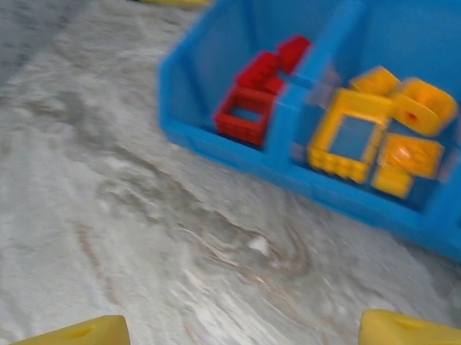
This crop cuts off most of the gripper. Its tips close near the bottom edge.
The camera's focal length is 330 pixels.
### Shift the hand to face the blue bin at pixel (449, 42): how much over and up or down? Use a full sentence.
The alignment correction needed for the blue bin in the gripper's frame is 22.9 cm right and 7.7 cm up.

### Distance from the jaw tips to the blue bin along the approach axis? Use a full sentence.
The approach-axis offset between the TCP and the blue bin is 32.8 cm.

